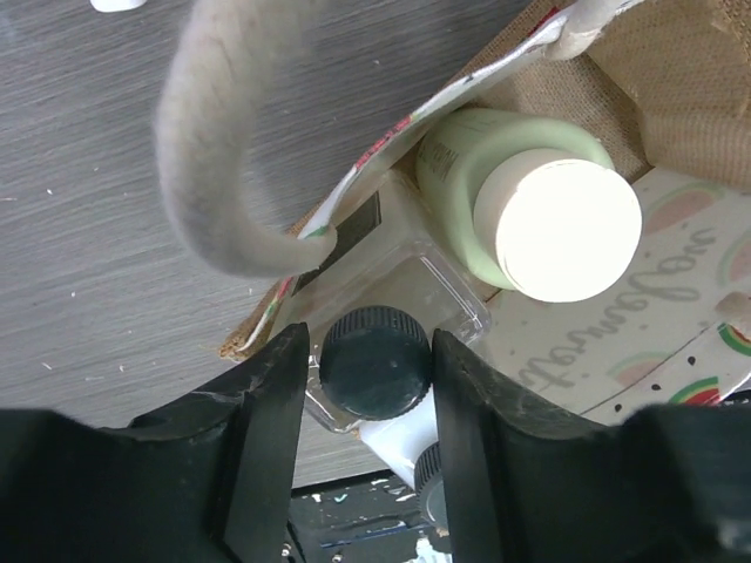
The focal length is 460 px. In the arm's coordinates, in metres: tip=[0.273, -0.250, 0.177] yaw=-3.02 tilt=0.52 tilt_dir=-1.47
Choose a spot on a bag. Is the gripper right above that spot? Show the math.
Bag: at (658, 87)
Going straight down, the gripper lands at: (368, 336)
Error right in the image ≈ 0.123 m
Error up in the image ≈ 0.080 m
Image right, in the arm's axes = (cos(yaw), sin(yaw)) = (cos(-3.02), sin(-3.02)) = (-0.993, -0.121)
Image up, in the arm's axes = (-sin(yaw), cos(yaw)) = (0.121, -0.993)
Move = error right * image right + error up * image up = 0.123 * (-0.993, -0.121) + 0.080 * (0.121, -0.993) = (-0.112, -0.094) m
Target = tip + move = (0.273, -0.250) + (-0.112, -0.094) = (0.161, -0.344) m
Distance to move = sqrt((-0.112)^2 + (-0.094)^2) = 0.146 m
Lined up (within 0.02 m)? 0.146 >= 0.02, so no
